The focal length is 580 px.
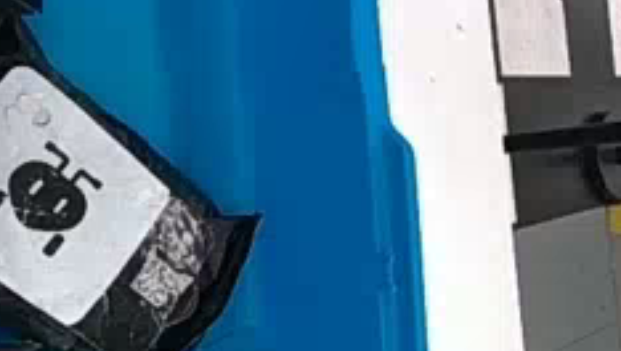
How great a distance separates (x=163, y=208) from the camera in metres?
0.188

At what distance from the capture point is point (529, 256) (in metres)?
1.798

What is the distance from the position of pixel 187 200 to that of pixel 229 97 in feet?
0.221

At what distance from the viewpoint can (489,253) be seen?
1.215 ft

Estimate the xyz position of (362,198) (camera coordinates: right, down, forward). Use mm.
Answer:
(18, 8, 215)

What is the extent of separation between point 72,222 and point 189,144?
0.075m

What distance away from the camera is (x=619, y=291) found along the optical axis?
2.118 meters

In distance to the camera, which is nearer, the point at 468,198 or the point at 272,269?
the point at 272,269

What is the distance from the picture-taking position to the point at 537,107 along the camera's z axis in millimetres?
1875

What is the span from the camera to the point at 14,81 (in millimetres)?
159

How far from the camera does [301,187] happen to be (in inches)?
9.16

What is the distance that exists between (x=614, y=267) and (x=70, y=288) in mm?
2279

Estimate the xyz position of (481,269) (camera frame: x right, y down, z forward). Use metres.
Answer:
(0.103, 0.058, 0.364)

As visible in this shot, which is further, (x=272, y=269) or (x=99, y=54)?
(x=272, y=269)

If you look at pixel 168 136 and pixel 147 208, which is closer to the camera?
pixel 147 208

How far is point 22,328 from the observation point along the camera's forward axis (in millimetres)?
165

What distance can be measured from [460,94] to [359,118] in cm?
16.4

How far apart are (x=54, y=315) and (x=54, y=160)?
46 mm

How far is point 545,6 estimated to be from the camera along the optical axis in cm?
193.8

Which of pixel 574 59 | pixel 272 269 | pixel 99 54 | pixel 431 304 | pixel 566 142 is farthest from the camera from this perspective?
pixel 574 59

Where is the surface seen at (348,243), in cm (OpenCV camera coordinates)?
(1.4, 2.5, 21.9)

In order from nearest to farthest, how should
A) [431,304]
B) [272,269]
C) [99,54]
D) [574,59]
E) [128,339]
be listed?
1. [128,339]
2. [99,54]
3. [272,269]
4. [431,304]
5. [574,59]

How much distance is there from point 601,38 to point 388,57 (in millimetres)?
2136
